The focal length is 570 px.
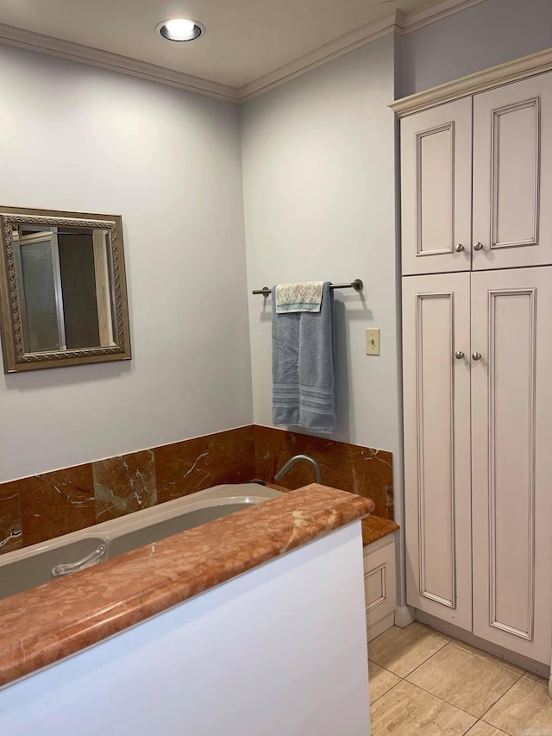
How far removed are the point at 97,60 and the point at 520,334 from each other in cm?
192

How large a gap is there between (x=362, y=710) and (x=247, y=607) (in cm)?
53

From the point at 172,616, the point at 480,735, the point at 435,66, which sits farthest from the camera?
the point at 435,66

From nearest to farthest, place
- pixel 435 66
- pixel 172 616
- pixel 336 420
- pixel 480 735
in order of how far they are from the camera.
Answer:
pixel 172 616 < pixel 480 735 < pixel 435 66 < pixel 336 420

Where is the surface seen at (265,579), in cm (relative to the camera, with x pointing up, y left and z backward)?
(-41, 2, -112)

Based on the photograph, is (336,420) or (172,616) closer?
(172,616)

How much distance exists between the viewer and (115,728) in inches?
36.1

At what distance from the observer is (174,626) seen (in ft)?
3.21

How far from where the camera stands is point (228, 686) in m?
1.07

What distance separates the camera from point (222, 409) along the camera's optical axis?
2.84 meters

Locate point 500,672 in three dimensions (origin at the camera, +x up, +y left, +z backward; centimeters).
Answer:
(-110, -81, -206)

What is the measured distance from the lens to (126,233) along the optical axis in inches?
95.3

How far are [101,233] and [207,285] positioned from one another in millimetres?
571

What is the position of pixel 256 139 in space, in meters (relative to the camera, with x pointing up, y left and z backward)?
(1.10, 0.09, -2.74)

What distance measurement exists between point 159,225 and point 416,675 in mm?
2078

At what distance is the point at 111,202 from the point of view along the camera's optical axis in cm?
237

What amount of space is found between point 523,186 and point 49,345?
1.79m

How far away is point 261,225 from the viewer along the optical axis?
2783 mm

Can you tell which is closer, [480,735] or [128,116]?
[480,735]

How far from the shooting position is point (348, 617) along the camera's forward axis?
1.31 m

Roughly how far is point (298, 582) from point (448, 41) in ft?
6.29

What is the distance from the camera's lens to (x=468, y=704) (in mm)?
1917

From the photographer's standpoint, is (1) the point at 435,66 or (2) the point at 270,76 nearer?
(1) the point at 435,66
